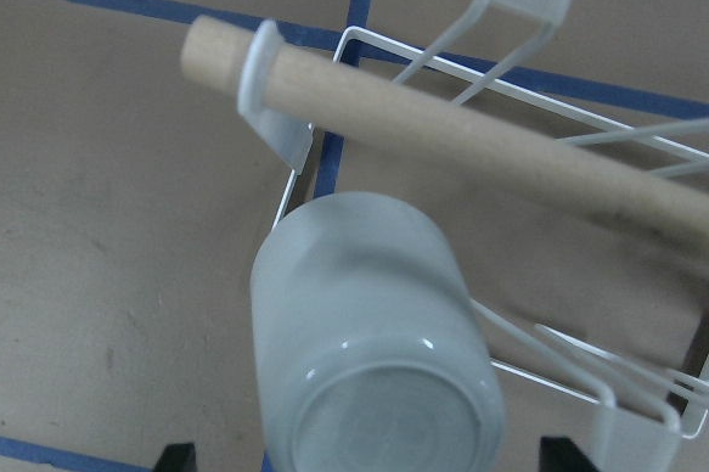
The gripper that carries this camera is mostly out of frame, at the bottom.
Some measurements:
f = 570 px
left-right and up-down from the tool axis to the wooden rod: 0.00 m right; 0.09 m up
